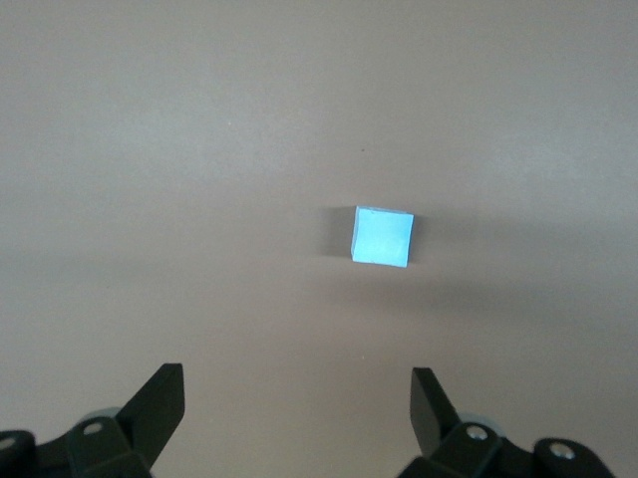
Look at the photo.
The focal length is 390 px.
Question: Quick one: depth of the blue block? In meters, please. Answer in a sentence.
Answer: The distance between the lens and the blue block is 0.43 m.

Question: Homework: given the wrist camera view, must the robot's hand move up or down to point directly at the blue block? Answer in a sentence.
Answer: In image space, the end effector points at the blue block after moving up.

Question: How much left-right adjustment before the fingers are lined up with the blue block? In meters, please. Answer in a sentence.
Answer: In the left-right direction, the blue block is displaced from the claw by 0.08 m to the right.

